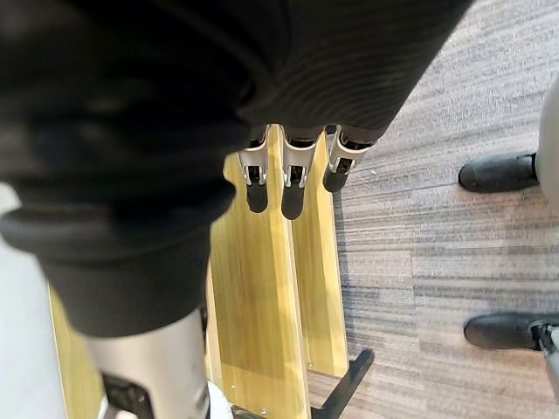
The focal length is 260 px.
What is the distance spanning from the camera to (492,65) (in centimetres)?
44.7

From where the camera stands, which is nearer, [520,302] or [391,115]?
[391,115]

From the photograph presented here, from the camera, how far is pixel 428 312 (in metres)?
0.530

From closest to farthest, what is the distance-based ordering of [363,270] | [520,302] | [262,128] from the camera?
[262,128], [520,302], [363,270]

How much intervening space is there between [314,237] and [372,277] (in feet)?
0.543

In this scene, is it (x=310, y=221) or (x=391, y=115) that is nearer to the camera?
(x=391, y=115)

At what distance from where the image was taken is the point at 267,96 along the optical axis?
0.192 ft

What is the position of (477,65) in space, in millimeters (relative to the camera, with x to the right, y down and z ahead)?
(364, -274, 460)

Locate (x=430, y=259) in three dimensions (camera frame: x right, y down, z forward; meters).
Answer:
(0.315, 0.081, 0.524)

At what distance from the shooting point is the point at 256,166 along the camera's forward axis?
13.2 cm

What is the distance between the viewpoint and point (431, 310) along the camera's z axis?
0.528m

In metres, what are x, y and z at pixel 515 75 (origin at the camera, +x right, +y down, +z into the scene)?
(0.408, -0.241, 0.430)

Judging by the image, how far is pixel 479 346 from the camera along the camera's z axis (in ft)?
1.569

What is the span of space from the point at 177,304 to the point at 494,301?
603mm

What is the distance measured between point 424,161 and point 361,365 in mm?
438

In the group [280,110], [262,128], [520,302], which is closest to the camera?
[280,110]

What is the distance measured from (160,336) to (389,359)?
664 mm

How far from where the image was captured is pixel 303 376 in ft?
1.390

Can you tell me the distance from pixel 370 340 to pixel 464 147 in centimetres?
44.7

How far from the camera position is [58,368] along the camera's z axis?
1.126 feet

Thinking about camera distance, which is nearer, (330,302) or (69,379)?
(69,379)

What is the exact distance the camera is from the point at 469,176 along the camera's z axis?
470 millimetres

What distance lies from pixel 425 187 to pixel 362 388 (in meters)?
0.488
